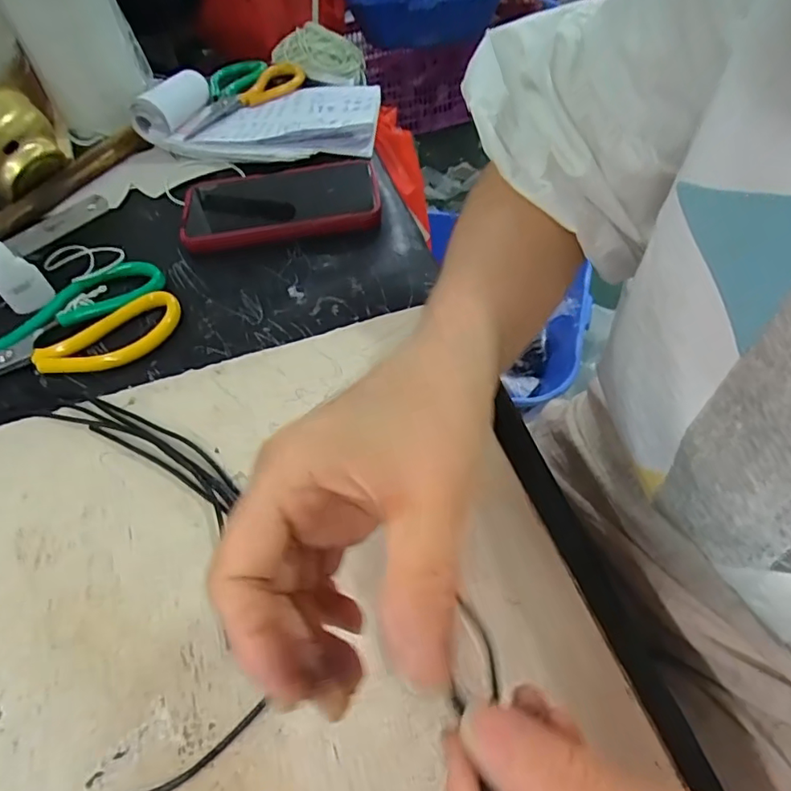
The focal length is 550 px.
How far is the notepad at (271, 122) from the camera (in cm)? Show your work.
Opposite edges: (130, 108), (377, 128)
True size: about 24.8 cm
Size in the image = sqrt((377 - 130)^2 + (128 - 108)^2) = 248 px
Depth = focal length * true size / size in the image = 550 * 24.8 / 248 = 55.0 cm
